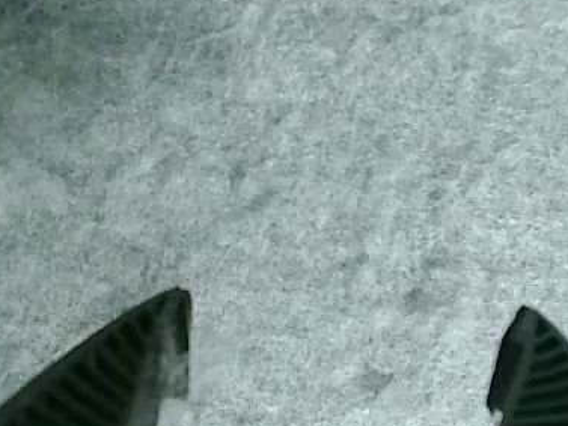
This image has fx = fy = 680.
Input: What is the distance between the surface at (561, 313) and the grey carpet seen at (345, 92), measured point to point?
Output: About 10.7 centimetres apart.
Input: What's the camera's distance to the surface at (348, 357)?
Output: Close to 23.9 centimetres.
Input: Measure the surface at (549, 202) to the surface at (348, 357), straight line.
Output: My estimate is 8.6 centimetres.
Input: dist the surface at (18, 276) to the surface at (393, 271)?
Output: Roughly 12.7 centimetres in a straight line.
